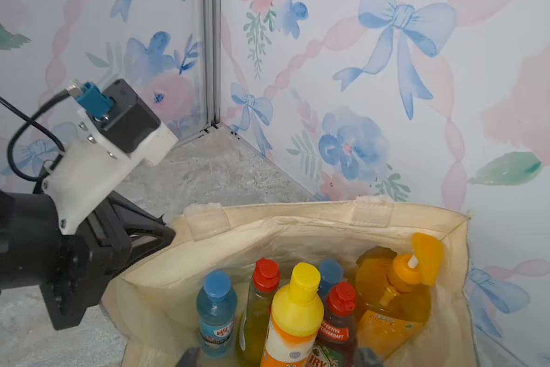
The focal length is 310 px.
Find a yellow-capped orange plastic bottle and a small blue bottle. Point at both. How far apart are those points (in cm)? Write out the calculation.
Yellow-capped orange plastic bottle: pixel (394, 282), depth ≈ 36.1 cm
Small blue bottle: pixel (217, 298), depth ≈ 36.5 cm
Offset across the image ≈ 20.6 cm
Depth offset = 36.5 - 36.1 = 0.4 cm
Total distance = √(offset across the image² + depth offset²) = √(20.6² + 0.4²) = 20.6 cm
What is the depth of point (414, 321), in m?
0.37
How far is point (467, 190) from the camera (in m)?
0.50
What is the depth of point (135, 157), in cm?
21.5
